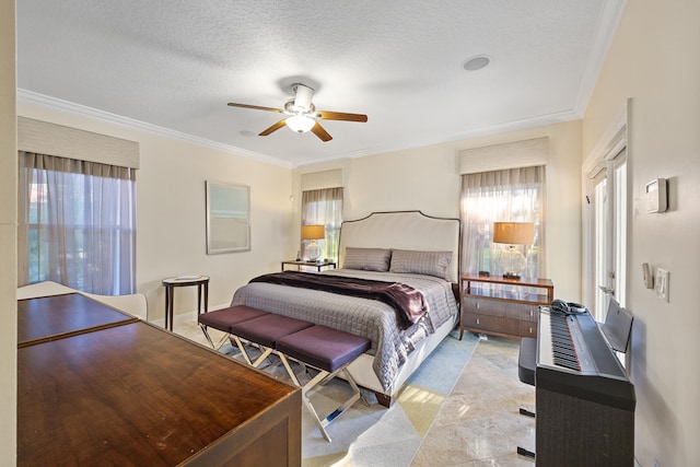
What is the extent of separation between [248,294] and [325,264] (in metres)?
2.00

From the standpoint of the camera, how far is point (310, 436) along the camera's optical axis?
1.86m

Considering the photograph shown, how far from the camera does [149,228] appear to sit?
3.69m

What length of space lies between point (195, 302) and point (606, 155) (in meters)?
4.79

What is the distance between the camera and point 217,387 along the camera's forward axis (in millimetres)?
752

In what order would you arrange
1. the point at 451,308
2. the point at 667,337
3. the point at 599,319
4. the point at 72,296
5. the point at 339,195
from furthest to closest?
the point at 339,195
the point at 451,308
the point at 599,319
the point at 72,296
the point at 667,337

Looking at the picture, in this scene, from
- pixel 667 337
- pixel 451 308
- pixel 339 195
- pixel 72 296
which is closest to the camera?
pixel 667 337

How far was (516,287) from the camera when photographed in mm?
3568

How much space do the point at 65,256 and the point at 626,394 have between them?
440 centimetres

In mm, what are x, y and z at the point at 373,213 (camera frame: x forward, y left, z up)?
(4672, -373, 312)

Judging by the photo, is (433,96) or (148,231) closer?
(433,96)

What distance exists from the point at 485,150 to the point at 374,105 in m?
1.59

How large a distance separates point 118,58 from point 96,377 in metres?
2.55

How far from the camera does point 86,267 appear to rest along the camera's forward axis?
3186mm

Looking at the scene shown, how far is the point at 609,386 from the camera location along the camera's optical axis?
1.08 m

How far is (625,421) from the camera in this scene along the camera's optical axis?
106cm

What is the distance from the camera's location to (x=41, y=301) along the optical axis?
171 cm

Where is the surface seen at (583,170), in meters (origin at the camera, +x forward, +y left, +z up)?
(3.06, -2.43, 0.66)

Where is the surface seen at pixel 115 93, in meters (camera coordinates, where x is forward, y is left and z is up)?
(2.84, 2.26, 1.35)

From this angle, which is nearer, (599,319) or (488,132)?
(599,319)

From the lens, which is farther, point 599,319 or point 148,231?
point 148,231

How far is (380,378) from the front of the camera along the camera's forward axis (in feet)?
6.66

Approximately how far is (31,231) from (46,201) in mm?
315
